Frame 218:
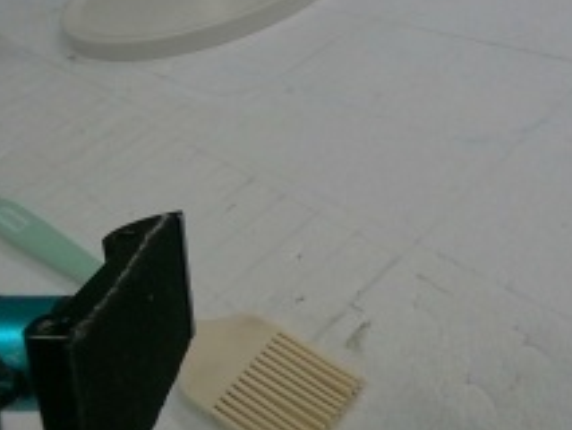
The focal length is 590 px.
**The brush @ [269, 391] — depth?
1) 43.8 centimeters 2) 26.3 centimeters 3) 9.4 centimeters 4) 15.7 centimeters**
4) 15.7 centimeters

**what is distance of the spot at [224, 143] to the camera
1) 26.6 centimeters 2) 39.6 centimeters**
1) 26.6 centimeters

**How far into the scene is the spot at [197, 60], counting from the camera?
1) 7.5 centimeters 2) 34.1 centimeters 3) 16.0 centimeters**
2) 34.1 centimeters

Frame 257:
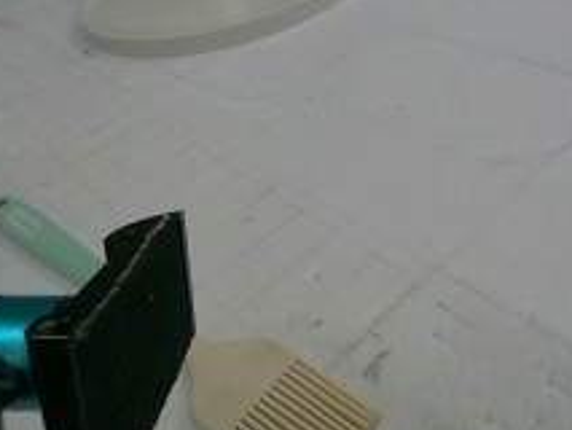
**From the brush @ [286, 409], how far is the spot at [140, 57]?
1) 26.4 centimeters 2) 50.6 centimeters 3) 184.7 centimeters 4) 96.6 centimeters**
1) 26.4 centimeters

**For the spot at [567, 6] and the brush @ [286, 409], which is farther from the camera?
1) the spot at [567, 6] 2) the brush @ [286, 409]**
1) the spot at [567, 6]

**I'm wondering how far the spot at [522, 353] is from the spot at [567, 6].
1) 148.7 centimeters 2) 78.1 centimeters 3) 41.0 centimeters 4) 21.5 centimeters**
4) 21.5 centimeters

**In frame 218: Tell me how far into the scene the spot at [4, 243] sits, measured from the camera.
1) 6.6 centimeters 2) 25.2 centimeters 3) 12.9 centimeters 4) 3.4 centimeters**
2) 25.2 centimeters

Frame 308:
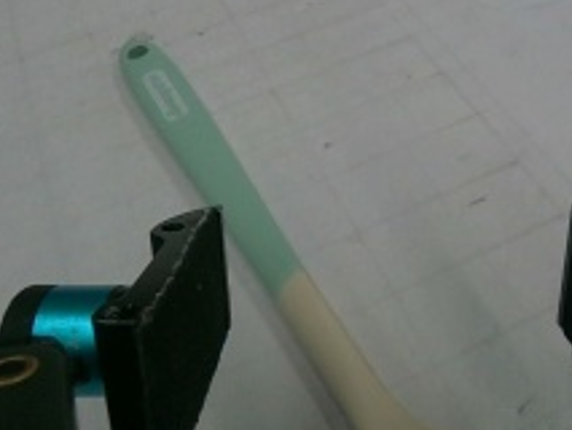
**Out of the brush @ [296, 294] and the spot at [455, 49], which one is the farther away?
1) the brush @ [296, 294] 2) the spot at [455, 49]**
2) the spot at [455, 49]

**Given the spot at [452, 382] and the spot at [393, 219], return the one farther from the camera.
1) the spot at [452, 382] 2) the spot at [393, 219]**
2) the spot at [393, 219]

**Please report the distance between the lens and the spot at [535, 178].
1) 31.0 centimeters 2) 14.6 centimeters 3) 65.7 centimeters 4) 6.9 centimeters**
2) 14.6 centimeters

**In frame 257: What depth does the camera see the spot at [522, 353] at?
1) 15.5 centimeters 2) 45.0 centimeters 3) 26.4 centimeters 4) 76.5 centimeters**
1) 15.5 centimeters

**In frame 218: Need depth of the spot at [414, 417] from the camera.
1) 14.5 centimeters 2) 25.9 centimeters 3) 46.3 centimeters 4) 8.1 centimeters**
1) 14.5 centimeters

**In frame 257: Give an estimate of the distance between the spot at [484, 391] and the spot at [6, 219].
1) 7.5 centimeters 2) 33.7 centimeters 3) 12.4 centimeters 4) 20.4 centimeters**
4) 20.4 centimeters

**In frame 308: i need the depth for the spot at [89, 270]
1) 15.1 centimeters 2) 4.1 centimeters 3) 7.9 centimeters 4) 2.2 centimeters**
1) 15.1 centimeters

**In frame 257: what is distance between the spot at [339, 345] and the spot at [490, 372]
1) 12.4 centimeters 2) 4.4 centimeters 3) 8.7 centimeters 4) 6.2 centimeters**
2) 4.4 centimeters

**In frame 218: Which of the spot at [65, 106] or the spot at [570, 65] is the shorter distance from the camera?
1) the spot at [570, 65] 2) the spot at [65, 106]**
1) the spot at [570, 65]

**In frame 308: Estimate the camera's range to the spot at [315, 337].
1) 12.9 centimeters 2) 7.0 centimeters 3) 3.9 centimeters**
1) 12.9 centimeters

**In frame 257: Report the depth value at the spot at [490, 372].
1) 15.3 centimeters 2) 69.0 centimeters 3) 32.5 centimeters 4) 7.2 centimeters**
1) 15.3 centimeters

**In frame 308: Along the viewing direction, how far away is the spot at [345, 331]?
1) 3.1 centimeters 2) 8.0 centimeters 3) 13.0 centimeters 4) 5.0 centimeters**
3) 13.0 centimeters

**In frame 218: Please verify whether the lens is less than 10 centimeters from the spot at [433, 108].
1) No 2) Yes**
1) No

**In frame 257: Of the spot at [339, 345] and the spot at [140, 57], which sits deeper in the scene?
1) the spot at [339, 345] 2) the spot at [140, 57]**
2) the spot at [140, 57]

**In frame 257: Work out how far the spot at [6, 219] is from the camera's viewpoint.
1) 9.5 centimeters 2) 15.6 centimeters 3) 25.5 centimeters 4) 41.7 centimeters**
3) 25.5 centimeters

